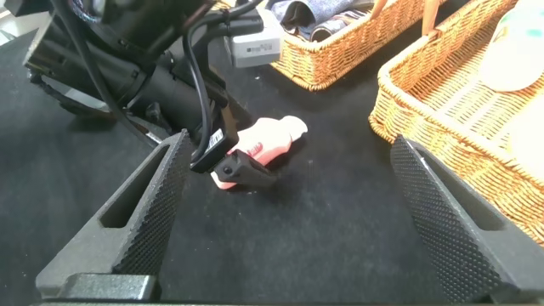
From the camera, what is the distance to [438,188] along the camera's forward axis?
0.298ft

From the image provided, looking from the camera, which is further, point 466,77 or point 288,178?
point 466,77

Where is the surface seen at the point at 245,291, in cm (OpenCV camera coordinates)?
(-2.2, 11.8, 23.9)

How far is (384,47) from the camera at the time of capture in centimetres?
38.6

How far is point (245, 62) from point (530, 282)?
0.204 metres

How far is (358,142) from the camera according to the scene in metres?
0.307

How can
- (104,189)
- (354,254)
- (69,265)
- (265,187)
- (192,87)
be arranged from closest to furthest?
(69,265), (192,87), (354,254), (265,187), (104,189)

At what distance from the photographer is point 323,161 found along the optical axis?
0.984ft

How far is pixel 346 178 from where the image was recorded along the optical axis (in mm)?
285

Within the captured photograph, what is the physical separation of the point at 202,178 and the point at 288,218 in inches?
4.25

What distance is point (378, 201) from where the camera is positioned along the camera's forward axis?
10.48 inches

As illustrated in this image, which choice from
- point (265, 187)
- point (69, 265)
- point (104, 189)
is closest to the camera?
point (69, 265)

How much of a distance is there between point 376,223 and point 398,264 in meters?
0.038

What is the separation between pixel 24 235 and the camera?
303 mm

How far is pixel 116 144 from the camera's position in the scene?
35.9 centimetres

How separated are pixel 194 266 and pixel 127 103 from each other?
157 mm

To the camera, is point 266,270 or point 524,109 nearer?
point 266,270

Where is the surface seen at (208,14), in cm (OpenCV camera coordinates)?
(-4.4, -10.0, 19.6)

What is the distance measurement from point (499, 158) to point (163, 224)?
236mm

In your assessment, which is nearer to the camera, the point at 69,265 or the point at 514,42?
the point at 69,265

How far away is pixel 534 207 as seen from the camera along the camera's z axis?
8.26 inches

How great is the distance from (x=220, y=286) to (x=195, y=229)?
0.062 metres

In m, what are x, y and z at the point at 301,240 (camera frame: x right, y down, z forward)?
(0.029, 0.079, 0.257)
